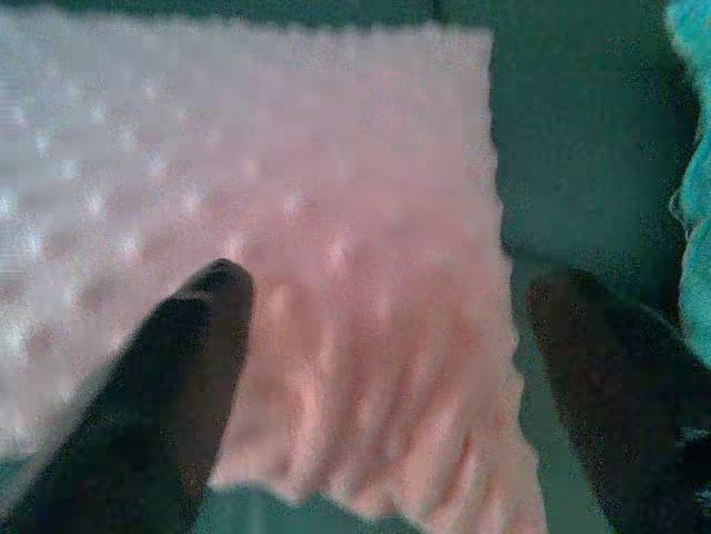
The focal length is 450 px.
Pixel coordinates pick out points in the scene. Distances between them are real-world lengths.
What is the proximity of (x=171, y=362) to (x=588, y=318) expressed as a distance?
0.068 m

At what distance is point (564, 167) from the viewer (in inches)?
9.99

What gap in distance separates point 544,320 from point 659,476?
3.8cm

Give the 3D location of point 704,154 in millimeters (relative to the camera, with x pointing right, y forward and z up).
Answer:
(180, 230, 56)

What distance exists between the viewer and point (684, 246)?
0.238 metres

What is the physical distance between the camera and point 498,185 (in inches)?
9.38

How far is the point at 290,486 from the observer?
137mm

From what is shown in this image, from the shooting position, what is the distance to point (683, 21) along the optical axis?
0.281 metres

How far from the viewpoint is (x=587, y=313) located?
7.8cm

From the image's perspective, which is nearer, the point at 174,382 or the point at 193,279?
the point at 174,382

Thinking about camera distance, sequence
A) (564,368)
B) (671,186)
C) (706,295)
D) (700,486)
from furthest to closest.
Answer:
(671,186) > (706,295) > (564,368) > (700,486)

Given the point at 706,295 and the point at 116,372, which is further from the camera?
the point at 706,295

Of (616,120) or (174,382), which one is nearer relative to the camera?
(174,382)

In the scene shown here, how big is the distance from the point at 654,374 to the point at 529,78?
27.2cm

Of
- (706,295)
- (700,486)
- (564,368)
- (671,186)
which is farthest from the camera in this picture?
(671,186)

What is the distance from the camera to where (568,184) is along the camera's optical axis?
24.9 cm

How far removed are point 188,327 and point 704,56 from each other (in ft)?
1.052

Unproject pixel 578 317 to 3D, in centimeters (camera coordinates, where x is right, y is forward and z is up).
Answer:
(4.0, 8.1, -1.0)

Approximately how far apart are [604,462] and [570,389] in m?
0.014

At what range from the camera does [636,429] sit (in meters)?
0.065

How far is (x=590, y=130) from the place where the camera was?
26.7cm

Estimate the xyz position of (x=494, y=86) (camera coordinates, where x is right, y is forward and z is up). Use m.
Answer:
(0.088, 0.280, 0.111)

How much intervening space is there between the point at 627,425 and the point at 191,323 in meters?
0.068
